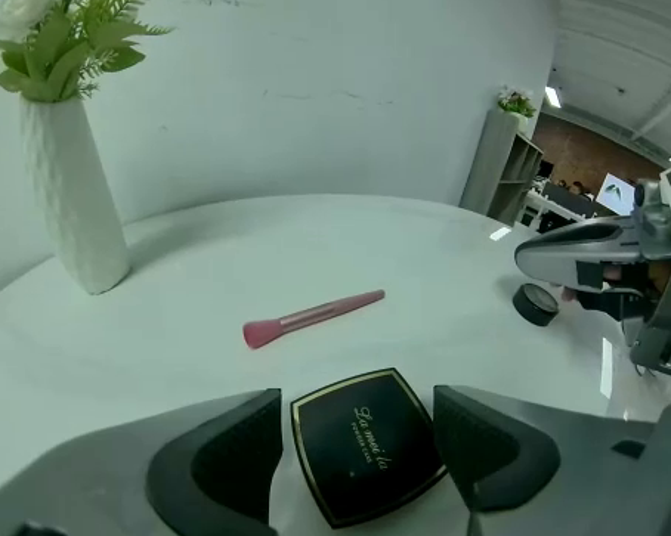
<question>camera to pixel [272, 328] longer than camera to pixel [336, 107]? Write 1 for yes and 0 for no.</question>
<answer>0</answer>
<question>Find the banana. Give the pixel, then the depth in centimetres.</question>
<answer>I can't spot any banana.</answer>
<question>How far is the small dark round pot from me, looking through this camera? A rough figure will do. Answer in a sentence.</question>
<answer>The distance from the camera to the small dark round pot is 17 cm.</answer>
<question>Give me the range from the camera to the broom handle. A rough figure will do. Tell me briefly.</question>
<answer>The camera can't see the broom handle from here.</answer>
